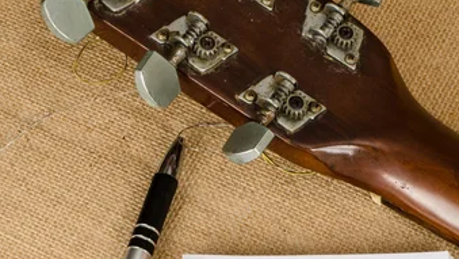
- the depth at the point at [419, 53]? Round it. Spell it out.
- Sixty-three centimetres.
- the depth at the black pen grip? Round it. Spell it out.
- Sixty centimetres.
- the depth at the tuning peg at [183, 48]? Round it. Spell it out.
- Fifty-seven centimetres.
